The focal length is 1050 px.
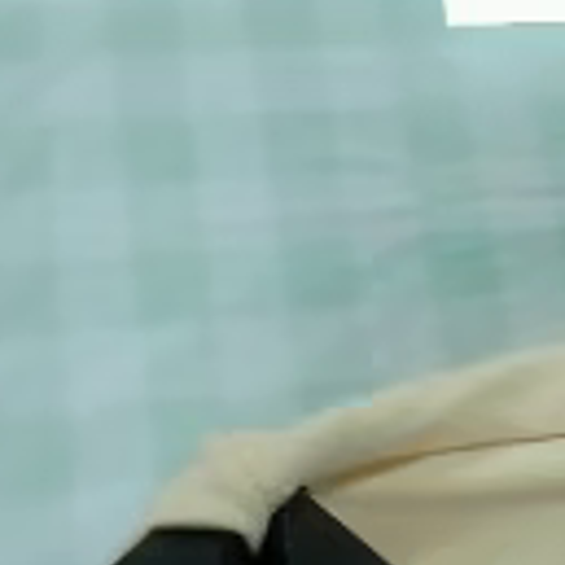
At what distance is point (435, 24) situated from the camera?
61.7 cm

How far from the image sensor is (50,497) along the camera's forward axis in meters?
0.49

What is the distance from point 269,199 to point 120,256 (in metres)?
0.09

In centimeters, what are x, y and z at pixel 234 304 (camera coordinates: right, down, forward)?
(-2.5, 1.1, 54.1)

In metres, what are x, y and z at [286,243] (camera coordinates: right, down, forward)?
(0.002, -0.021, 0.557)

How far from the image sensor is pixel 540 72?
0.61 meters

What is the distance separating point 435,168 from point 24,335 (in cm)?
23.8

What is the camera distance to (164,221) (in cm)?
55.5

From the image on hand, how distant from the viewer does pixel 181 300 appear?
0.54 m

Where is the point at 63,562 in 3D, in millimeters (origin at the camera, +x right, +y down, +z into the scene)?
(-102, 131, 483)

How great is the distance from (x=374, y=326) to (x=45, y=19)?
250 mm

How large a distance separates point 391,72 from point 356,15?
0.135 ft

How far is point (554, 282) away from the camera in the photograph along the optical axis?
0.56 m

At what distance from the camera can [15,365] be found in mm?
517

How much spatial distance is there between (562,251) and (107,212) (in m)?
0.24

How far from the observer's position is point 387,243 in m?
0.56

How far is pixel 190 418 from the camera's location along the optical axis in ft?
1.69

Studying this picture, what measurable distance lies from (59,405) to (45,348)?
0.100 ft
